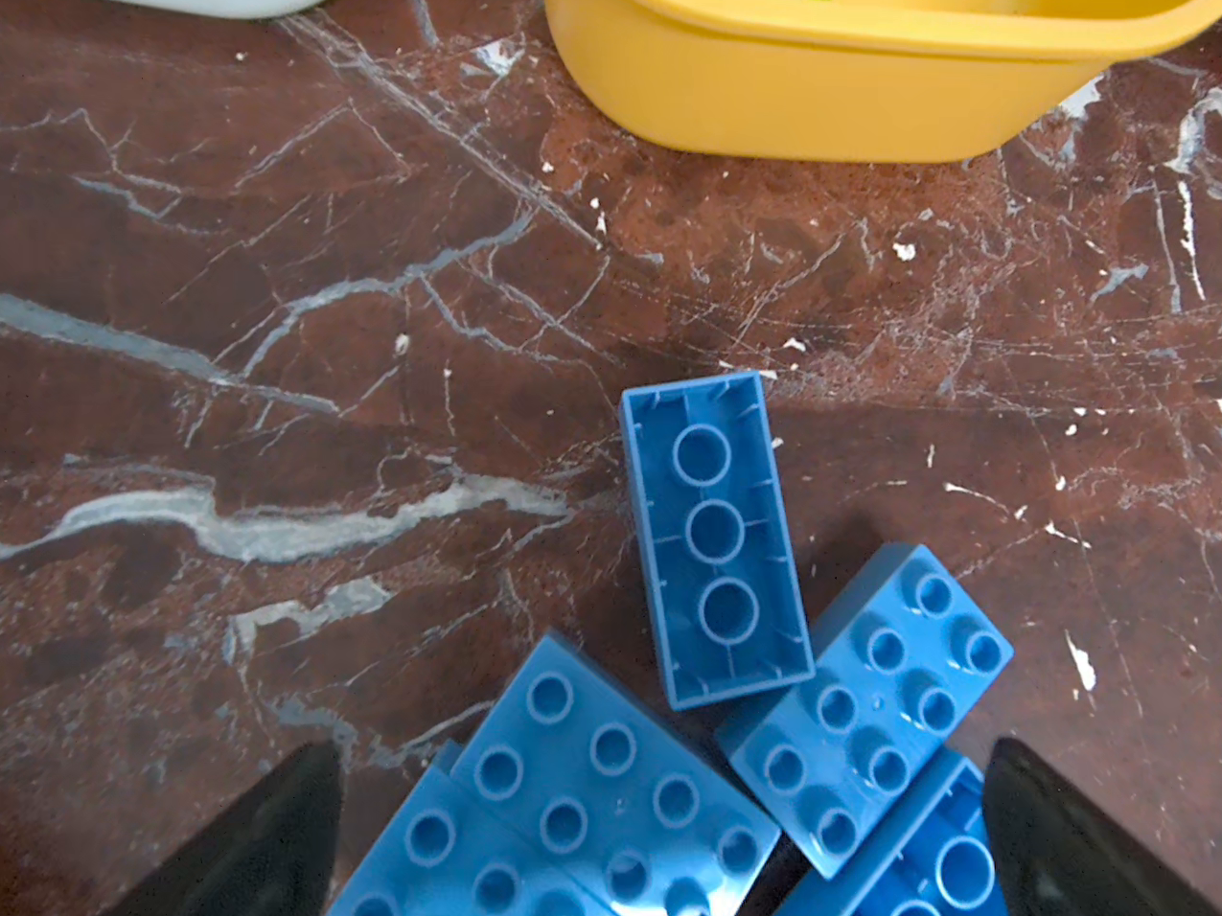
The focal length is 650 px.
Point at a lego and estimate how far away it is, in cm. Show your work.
Position in the image: (570, 766)
Opposite edges: (499, 704), (740, 900)
Apparent span = √((740 − 499)² + (900 − 704)²) = 311 px
True span ≈ 6.2 cm
Distance = focal length × true span / apparent span = 650 × 6.2 / 311 = 13.0 cm
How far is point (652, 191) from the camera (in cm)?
17.6
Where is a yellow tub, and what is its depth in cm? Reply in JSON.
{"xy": [973, 19], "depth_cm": 11.7}
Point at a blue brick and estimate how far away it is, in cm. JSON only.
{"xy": [730, 629], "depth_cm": 14.1}
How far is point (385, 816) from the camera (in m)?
0.14
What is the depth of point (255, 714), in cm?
14.5
